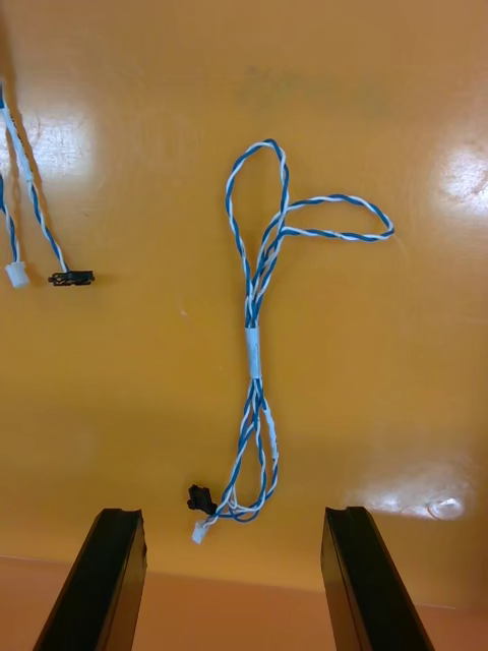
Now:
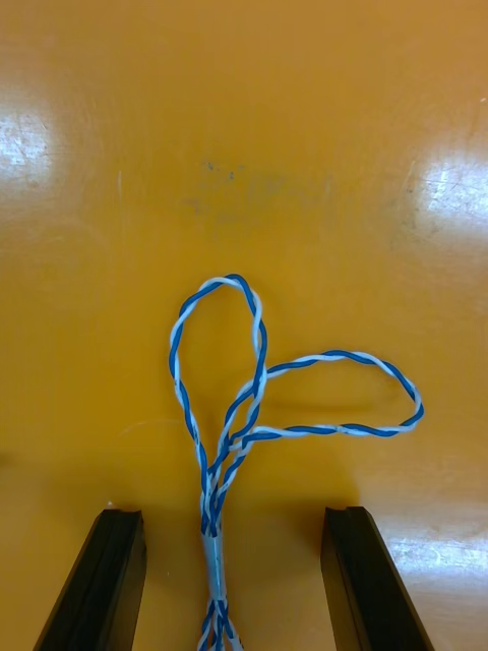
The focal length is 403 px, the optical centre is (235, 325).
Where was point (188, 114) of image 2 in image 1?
[240, 34]
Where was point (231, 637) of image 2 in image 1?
[265, 409]
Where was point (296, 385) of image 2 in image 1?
[310, 219]
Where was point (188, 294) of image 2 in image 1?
[238, 155]
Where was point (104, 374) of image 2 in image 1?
[183, 213]
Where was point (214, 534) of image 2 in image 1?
[254, 326]
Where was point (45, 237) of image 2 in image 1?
[149, 118]
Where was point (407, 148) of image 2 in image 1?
[381, 51]
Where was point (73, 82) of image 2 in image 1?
[169, 16]
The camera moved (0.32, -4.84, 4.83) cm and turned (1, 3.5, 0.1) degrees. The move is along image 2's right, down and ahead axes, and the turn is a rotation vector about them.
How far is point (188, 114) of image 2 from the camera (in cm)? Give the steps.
Same point in image 1: (240, 34)
Lens distortion: small
With the camera's turn undone = (240, 34) rotated by (-1, -3.5, -0.1) degrees = (215, 44)
Disparity in y = 44 − 114 = -70 px
Pixels from centre = 44 − 325 = -281 px
Depth = (focal length × move down − pixels from centre × move ahead) / disparity = (403 × (-4.84) − (-281) × 4.83) / (-70) = (-1950.52 − (-1357.23)) / (-70) = -593.29 / (-70) = 8.5 cm
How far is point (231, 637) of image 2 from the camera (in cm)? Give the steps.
Same point in image 1: (265, 409)
Lens distortion: too large to triangulate
Depth ≈ 10.7 cm
